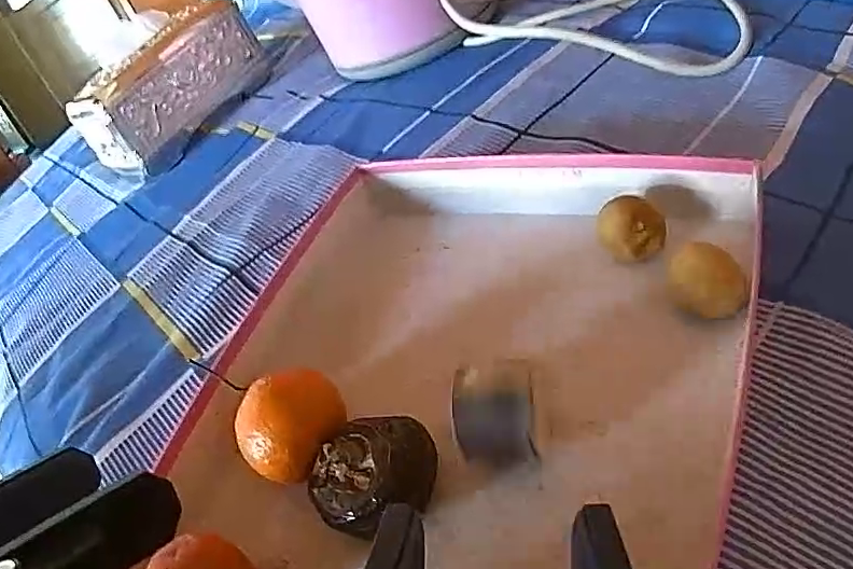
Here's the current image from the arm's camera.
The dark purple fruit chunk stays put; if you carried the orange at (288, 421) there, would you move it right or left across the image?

right

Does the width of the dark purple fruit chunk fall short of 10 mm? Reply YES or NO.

NO

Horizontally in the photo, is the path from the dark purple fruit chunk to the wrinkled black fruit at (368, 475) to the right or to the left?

left

